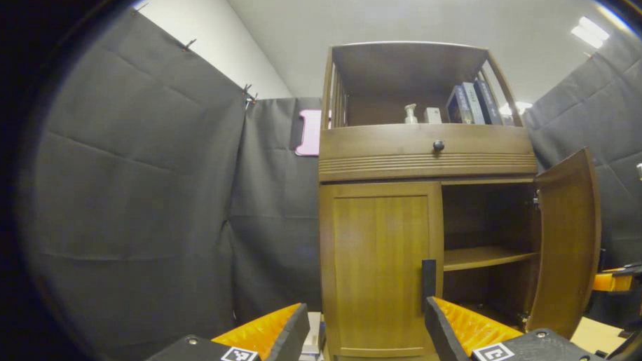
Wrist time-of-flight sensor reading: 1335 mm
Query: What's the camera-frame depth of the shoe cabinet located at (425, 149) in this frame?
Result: About 475 mm.
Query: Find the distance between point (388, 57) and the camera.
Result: About 734 mm.
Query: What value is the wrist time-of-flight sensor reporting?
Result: The wrist time-of-flight sensor is reporting 1335 mm.
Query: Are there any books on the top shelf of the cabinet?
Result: Yes, there are some books standing at the right side of the top shelf.
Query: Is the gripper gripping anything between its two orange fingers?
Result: No, the fingers are spread apart and nothing is gripped between them.
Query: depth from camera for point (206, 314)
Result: About 701 mm.
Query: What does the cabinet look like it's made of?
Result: Brown wood
